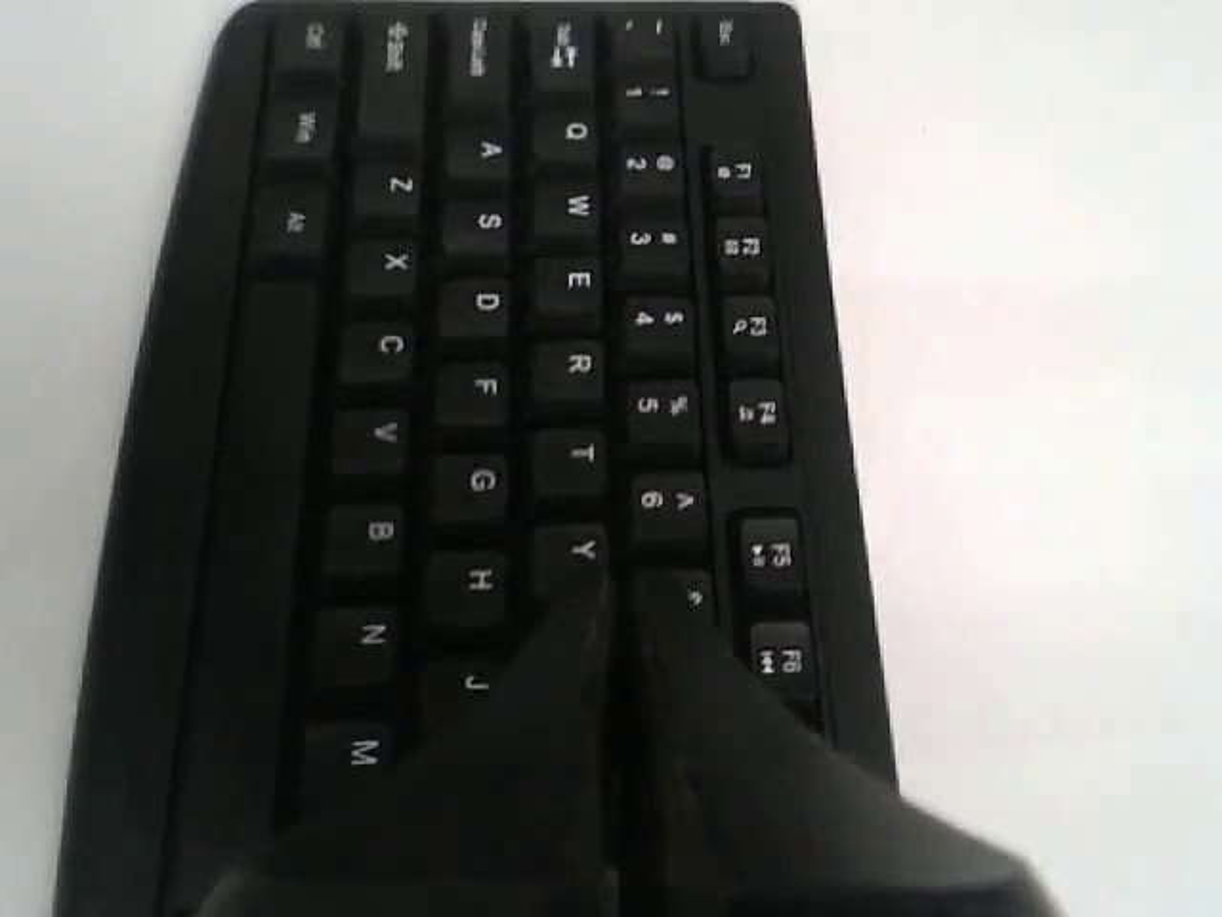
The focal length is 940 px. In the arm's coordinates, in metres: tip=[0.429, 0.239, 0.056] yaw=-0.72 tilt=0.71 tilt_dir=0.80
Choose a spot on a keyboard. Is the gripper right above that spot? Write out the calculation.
Keyboard: at (489, 344)
Where the gripper would land: (598, 706)
Offset right in the image ≈ -0.024 m
Offset up in the image ≈ 0.070 m
Image right, in the arm's axes = (cos(yaw), sin(yaw)) = (cos(-0.72), sin(-0.72)) = (0.752, -0.659)
Image up, in the arm's axes = (-sin(yaw), cos(yaw)) = (0.659, 0.752)
Move = offset right · image right + offset up · image up = -0.024 · (0.752, -0.659) + 0.070 · (0.659, 0.752) = (0.028, 0.068) m
Target = tip + move = (0.429, 0.239) + (0.028, 0.068) = (0.457, 0.307) m
Distance to move = √(0.028² + 0.068²) = 0.074 m
Lined up (within 0.02 m)? 0.074 ≥ 0.02, so no
